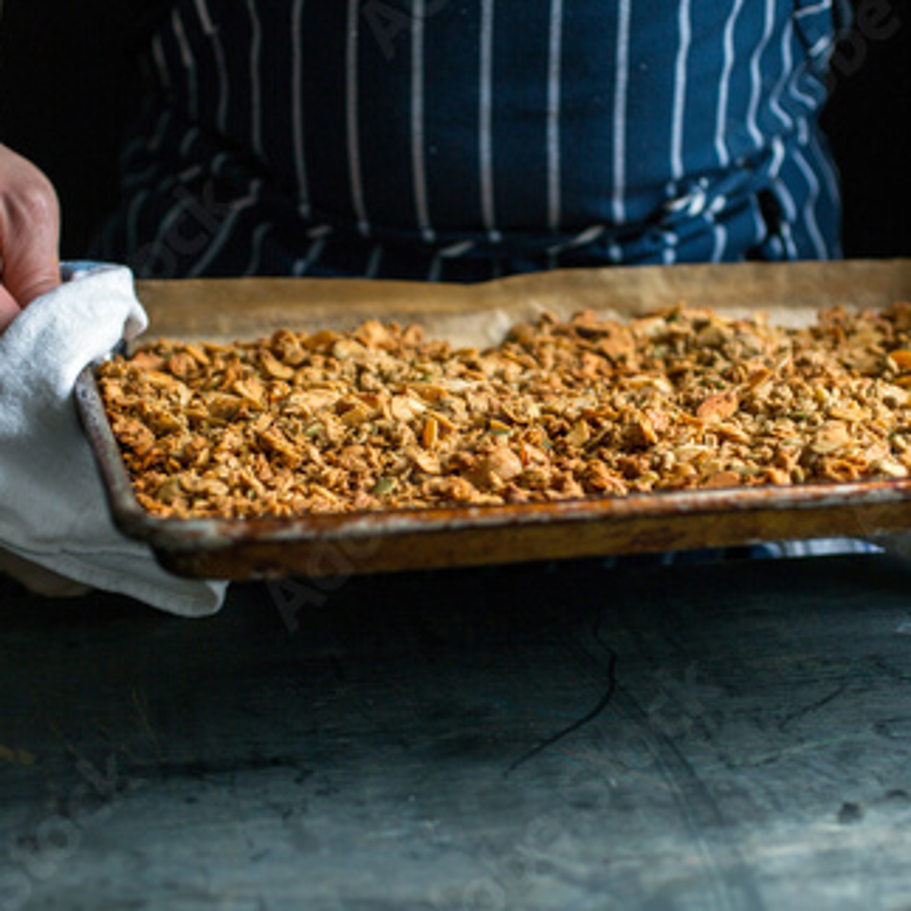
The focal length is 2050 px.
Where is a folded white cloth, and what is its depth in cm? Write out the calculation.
Location: (40, 461)
Edges: (40, 590), (66, 266)
Apparent span = sqrt((66 - 40)^2 + (590 - 266)^2) = 325 px
Actual span: about 13.6 cm
Depth = focal length * actual span / apparent span = 2050 * 13.6 / 325 = 85.8 cm
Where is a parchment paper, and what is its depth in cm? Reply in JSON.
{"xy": [542, 291], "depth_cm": 103.3}
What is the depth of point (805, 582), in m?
0.928
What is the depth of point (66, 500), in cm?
85.4
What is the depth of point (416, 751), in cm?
79.3
